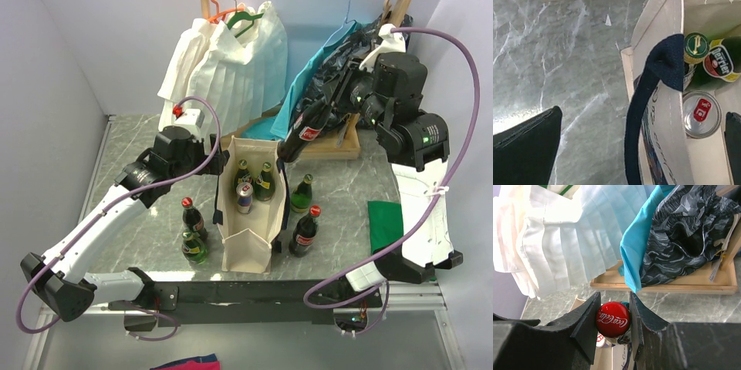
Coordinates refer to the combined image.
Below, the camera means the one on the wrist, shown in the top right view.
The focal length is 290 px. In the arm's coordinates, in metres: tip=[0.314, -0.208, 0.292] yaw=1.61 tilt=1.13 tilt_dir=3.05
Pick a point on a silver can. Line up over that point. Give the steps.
Silver can: at (701, 114)
Where the gripper would land: (597, 138)
Error right in the picture ≈ 0.098 m
Error up in the picture ≈ 0.023 m
Picture right, in the arm's axes = (cos(yaw), sin(yaw)) = (cos(1.61), sin(1.61)) = (-0.039, 0.999)
Picture up, in the arm's axes = (-sin(yaw), cos(yaw)) = (-0.999, -0.039)
Move = error right × picture right + error up × picture up = 0.098 × (-0.039, 0.999) + 0.023 × (-0.999, -0.039) = (-0.027, 0.097) m
Goal = tip + move = (0.314, -0.208) + (-0.027, 0.097) = (0.287, -0.111) m
Length of the move = √((-0.027)² + 0.097²) = 0.101 m
Already lined up (within 0.02 m)? 0.101 ≥ 0.02, so no
